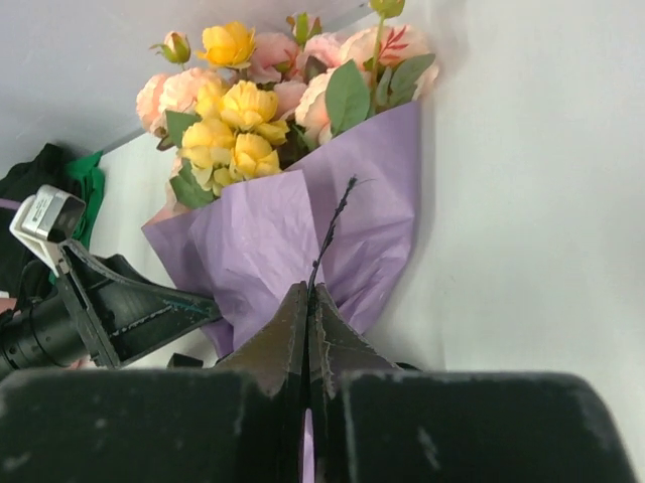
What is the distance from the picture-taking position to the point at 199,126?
336 millimetres

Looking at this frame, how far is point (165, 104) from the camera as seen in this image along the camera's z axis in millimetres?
387

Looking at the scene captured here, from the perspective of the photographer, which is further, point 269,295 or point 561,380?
point 269,295

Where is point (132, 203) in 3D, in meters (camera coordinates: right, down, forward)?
(-0.259, -0.052, 0.587)

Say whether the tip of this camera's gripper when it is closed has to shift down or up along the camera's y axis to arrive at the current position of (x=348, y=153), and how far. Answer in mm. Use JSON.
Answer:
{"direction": "up", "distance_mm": 83}

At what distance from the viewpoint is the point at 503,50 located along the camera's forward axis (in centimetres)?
32.5

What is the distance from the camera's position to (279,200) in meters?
0.293

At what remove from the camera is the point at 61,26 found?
0.477m

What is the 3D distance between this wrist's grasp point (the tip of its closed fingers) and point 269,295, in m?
0.166

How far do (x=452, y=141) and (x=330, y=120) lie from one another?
93 millimetres

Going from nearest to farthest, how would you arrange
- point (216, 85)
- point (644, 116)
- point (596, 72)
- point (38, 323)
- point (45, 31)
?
1. point (644, 116)
2. point (596, 72)
3. point (38, 323)
4. point (216, 85)
5. point (45, 31)

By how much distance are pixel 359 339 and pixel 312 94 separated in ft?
0.877

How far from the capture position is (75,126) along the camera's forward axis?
0.661 m

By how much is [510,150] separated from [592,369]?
148 mm

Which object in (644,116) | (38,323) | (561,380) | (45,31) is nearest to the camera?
(561,380)

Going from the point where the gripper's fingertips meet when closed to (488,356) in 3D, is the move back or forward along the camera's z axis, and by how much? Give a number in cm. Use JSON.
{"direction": "forward", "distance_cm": 12.8}

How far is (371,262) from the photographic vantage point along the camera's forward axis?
12.75 inches

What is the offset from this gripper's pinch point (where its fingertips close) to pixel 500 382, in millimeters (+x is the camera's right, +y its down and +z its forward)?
(19, -6, -116)

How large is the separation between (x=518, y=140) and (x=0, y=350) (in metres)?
0.405

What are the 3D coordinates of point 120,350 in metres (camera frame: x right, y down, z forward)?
(-0.145, 0.078, 0.307)

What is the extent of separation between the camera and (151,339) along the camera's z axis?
1.043 feet

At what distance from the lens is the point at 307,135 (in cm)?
34.0

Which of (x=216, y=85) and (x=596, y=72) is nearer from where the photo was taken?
(x=596, y=72)

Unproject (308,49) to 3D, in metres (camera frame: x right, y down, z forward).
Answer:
(-0.011, -0.159, 0.360)

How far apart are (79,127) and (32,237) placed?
1.338 ft

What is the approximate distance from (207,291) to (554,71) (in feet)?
0.985
